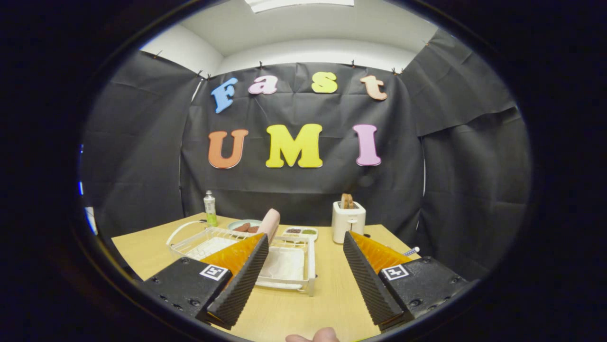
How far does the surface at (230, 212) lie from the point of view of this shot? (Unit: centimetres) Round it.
About 87 centimetres.
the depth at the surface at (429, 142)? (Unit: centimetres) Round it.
About 73 centimetres.
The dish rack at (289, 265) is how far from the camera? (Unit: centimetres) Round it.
About 36 centimetres.
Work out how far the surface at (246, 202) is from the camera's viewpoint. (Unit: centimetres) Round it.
About 87 centimetres.
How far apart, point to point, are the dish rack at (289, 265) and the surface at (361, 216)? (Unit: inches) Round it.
About 13 inches.
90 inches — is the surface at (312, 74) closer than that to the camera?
Yes.
